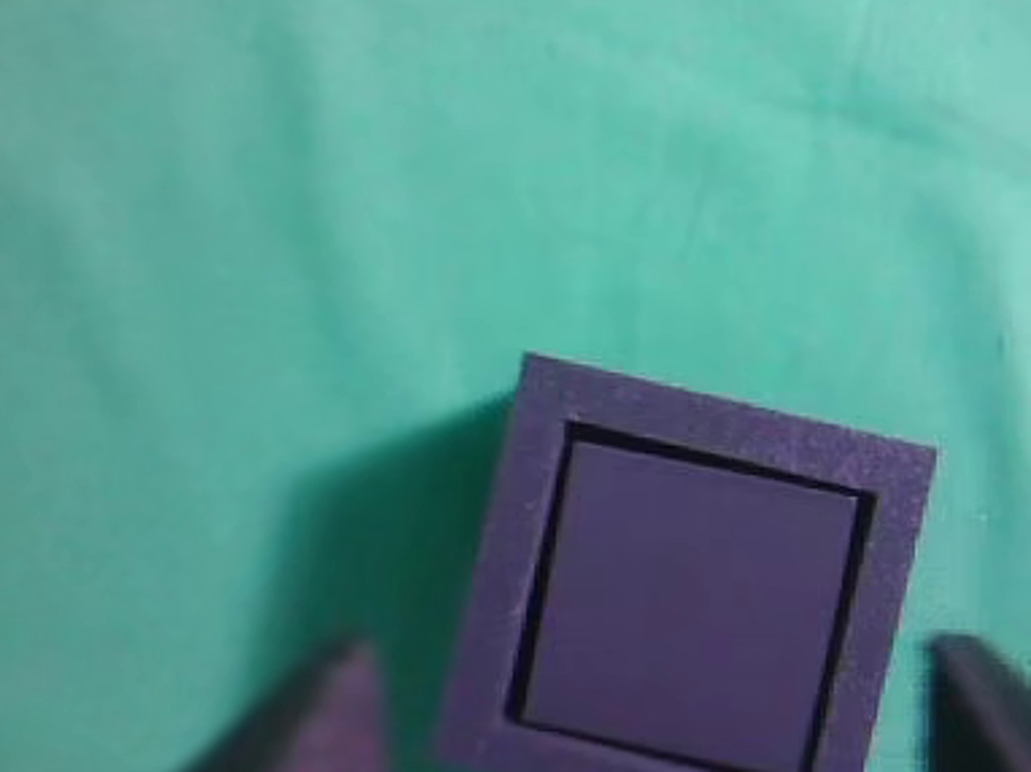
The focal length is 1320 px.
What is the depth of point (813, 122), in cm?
32.3
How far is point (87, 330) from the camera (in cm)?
33.5
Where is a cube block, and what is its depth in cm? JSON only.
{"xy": [689, 603], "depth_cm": 24.5}
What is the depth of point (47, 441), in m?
0.335
